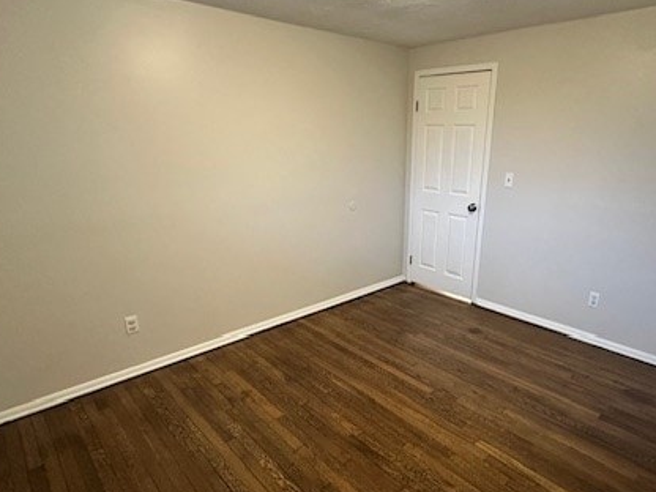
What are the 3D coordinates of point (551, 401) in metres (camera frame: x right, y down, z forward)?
(1.37, 0.95, 2.23)

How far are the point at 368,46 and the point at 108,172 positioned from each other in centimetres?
229

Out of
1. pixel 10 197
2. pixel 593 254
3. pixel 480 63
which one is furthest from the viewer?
pixel 480 63

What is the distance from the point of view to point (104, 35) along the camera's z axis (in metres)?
2.44

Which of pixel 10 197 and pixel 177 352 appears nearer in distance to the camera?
pixel 10 197

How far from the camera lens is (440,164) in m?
3.75

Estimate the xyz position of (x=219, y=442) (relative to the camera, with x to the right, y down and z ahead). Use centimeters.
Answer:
(-54, 103, 212)

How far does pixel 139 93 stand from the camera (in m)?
2.58

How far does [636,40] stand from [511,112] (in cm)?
90

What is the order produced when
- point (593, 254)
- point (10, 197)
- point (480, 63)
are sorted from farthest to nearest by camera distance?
1. point (480, 63)
2. point (593, 254)
3. point (10, 197)

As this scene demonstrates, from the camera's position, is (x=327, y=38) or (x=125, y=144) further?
(x=327, y=38)

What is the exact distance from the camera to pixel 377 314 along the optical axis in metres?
3.57

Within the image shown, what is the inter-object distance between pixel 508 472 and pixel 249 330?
2154mm

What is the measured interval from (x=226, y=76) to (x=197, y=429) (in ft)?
7.23

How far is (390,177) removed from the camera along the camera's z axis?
3994 millimetres

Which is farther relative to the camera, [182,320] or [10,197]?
[182,320]

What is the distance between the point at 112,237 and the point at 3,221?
48 cm

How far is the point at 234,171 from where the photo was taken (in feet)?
9.90

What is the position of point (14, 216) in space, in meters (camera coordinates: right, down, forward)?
(-1.57, -0.13, 2.33)

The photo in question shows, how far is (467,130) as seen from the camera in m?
3.48

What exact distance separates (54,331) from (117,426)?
0.67 meters

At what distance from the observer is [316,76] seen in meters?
3.30

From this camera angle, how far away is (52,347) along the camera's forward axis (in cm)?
251
